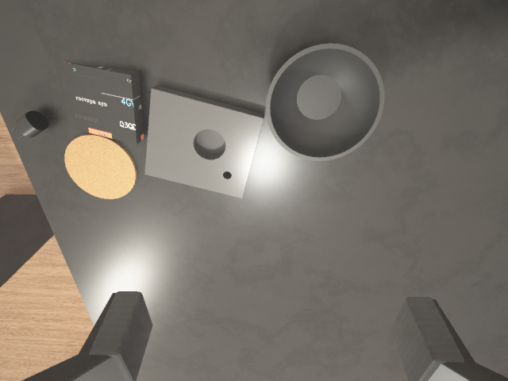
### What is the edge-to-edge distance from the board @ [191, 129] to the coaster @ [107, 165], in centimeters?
2.0

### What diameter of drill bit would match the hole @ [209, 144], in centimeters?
4.3

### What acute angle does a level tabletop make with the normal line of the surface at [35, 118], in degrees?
0

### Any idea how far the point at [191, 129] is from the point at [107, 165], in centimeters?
14.8

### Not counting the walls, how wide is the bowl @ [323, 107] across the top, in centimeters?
11.9

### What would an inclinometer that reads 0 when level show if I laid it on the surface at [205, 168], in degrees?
0

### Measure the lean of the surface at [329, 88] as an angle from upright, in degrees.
90

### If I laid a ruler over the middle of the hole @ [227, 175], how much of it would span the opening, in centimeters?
1.2

